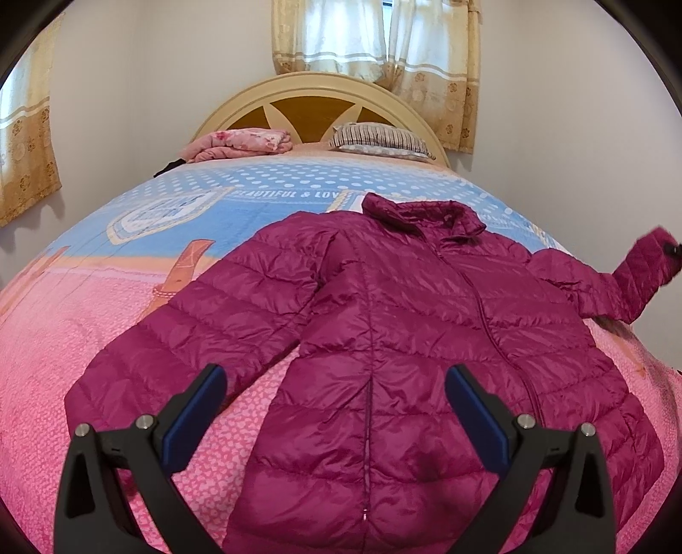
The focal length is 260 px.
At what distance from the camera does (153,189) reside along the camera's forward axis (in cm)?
68.4

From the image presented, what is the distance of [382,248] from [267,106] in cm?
163.4

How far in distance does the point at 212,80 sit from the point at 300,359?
2.042m

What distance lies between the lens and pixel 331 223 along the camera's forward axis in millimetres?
337

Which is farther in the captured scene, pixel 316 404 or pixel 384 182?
pixel 384 182

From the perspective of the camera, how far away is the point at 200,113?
138.0cm

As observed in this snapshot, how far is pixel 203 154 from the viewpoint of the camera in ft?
3.473

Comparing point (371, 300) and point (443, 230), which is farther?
point (443, 230)

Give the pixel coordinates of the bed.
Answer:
(84,324)

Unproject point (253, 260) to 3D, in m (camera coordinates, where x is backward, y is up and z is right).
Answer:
(-0.295, 0.034, -0.096)

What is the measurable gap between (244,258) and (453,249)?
311 mm

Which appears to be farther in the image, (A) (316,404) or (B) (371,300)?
(B) (371,300)

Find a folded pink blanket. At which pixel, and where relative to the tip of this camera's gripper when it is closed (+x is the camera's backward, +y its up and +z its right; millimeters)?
(243, 142), offset (-927, 745, -441)

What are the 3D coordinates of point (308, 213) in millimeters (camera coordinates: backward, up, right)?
(-370, 111, -39)

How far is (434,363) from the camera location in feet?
0.594

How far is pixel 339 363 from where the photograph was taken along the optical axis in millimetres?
178

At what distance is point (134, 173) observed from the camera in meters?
1.516

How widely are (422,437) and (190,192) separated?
2.455ft

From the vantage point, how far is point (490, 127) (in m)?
1.364

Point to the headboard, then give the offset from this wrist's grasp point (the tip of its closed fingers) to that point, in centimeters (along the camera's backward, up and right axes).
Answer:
(315, 91), offset (-116.9, 129.2, -12.6)
